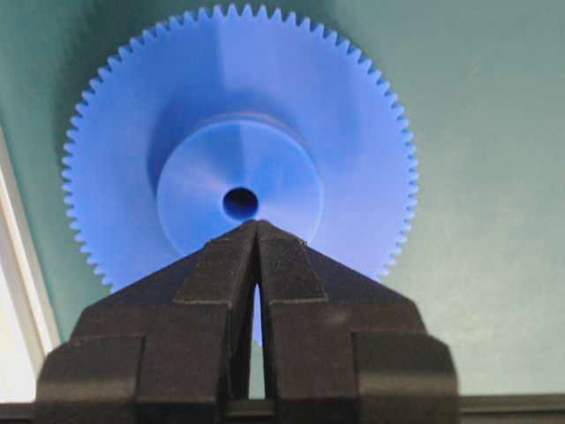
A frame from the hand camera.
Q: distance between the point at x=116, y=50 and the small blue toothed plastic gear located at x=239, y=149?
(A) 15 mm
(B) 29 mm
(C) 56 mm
(C)

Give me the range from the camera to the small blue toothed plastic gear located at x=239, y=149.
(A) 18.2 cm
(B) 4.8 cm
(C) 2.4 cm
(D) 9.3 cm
(A)

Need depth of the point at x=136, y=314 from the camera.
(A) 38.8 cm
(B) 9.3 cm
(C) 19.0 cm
(B)

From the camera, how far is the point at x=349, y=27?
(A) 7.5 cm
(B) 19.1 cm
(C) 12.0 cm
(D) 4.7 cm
(B)

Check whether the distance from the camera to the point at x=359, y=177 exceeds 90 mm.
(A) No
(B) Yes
(B)

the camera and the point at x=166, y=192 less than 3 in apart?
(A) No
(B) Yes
(A)

